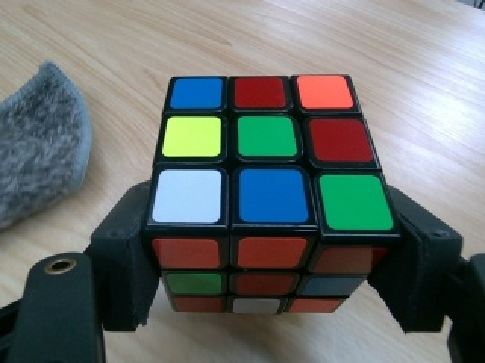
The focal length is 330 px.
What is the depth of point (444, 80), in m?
0.22
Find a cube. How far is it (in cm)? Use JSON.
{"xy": [269, 174], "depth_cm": 7.7}
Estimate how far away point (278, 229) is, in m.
0.07
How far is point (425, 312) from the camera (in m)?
0.07
